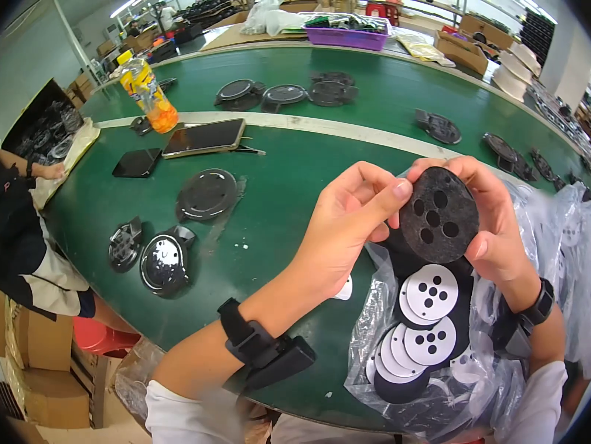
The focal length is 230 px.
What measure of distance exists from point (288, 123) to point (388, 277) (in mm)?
303

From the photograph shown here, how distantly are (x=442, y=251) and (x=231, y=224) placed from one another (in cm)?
25.3

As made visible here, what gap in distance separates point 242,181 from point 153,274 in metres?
0.190

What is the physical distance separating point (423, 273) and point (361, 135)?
24.2 cm

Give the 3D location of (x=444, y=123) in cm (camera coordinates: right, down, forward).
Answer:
(30.6, -19.8, 36.0)

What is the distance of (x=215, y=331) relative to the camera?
0.191m

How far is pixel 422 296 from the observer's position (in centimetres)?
21.2

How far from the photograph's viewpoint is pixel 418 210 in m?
0.135

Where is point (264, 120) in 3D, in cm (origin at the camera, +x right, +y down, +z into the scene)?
(-5.7, -18.6, 38.9)

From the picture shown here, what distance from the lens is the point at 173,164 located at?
1.243 feet

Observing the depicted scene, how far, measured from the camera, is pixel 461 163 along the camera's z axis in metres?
0.115

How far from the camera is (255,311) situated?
173 millimetres

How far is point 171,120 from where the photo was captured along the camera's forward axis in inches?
16.16

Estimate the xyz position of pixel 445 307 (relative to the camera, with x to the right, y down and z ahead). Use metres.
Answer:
(0.164, 0.094, 0.196)

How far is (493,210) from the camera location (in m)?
0.126

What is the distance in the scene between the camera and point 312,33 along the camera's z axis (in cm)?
52.2

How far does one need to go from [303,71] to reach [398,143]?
19.89 inches

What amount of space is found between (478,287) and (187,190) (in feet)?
1.311
